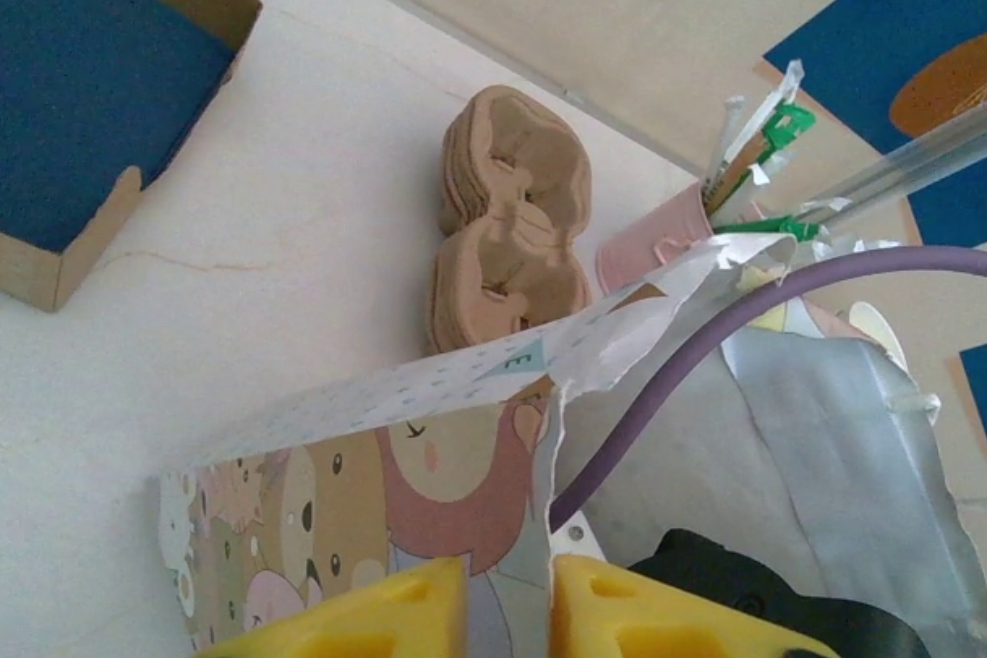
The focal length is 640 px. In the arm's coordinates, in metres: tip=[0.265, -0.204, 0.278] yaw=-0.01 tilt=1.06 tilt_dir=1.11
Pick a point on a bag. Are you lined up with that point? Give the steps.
Bag: at (337, 482)
Where the gripper would land, going straight down: (509, 589)
Error right in the image ≈ -0.009 m
Error up in the image ≈ 0.024 m
Image right, in the arm's axes = (cos(yaw), sin(yaw)) = (cos(-0.01), sin(-0.01)) = (1.000, -0.010)
Image up, in the arm's axes = (-sin(yaw), cos(yaw)) = (0.010, 1.000)
Move = error right · image right + error up · image up = -0.009 · (1.000, -0.010) + 0.024 · (0.010, 1.000) = (-0.009, 0.024) m
Goal = tip + move = (0.265, -0.204) + (-0.009, 0.024) = (0.256, -0.180) m
Distance to move = √((-0.009)² + 0.024²) = 0.026 m
Lined up (within 0.02 m)? 0.026 ≥ 0.02, so no
